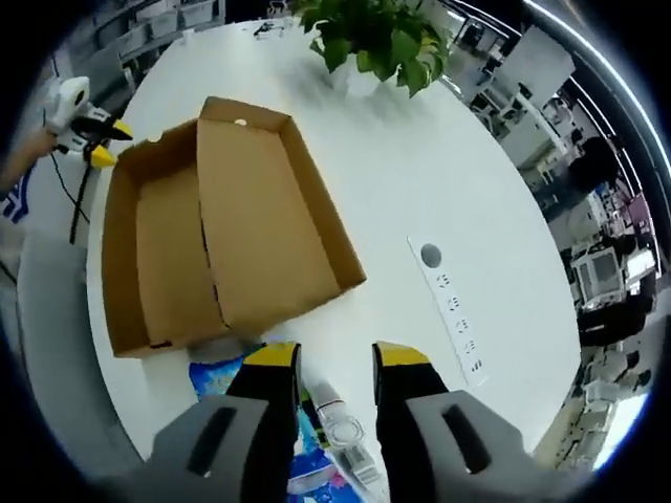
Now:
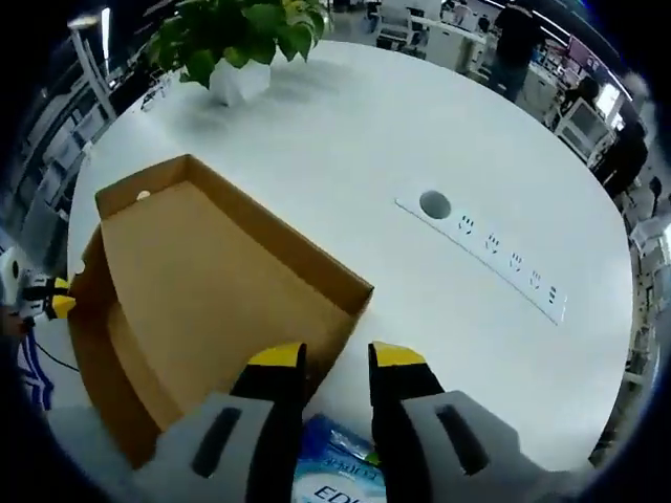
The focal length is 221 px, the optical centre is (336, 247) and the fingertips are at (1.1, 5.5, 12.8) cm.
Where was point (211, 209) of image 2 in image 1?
[286, 166]
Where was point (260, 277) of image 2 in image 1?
[298, 238]
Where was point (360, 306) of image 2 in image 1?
[349, 286]
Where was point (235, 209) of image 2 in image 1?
[308, 178]
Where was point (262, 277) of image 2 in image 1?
[299, 239]
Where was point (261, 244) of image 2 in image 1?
[310, 213]
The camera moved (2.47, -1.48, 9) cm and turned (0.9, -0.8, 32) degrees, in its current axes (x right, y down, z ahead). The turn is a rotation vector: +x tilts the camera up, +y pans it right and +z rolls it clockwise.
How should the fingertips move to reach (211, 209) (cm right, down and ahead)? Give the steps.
Same point in image 1: (286, 166)
Lens distortion: too large to triangulate
Depth ≈ 23.2 cm
Right of the camera ≈ -15.0 cm
Down from the camera ≈ -4.6 cm
From the fingertips = (right, down, depth) − fingertips = (-15.0, -4.6, 23.2) − (1.1, 5.5, 12.8) = (-16.1, -10.1, 10.4) cm
Between the fingers? no
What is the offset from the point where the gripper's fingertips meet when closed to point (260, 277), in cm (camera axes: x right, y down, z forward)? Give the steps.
Same point in image 1: (298, 238)
Lens distortion: too large to triangulate
Depth ≈ 19.4 cm
Right of the camera ≈ -7.0 cm
Down from the camera ≈ 2.7 cm
From the fingertips = (right, down, depth) − fingertips = (-7.0, 2.7, 19.4) − (1.1, 5.5, 12.8) = (-8.1, -2.8, 6.6) cm
Between the fingers? no
